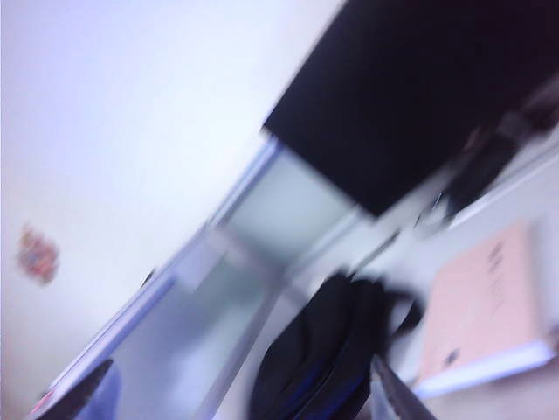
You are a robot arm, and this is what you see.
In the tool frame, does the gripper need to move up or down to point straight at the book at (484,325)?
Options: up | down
down

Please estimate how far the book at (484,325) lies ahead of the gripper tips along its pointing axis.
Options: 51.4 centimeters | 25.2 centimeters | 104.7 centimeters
25.2 centimeters

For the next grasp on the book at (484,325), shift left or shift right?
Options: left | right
right

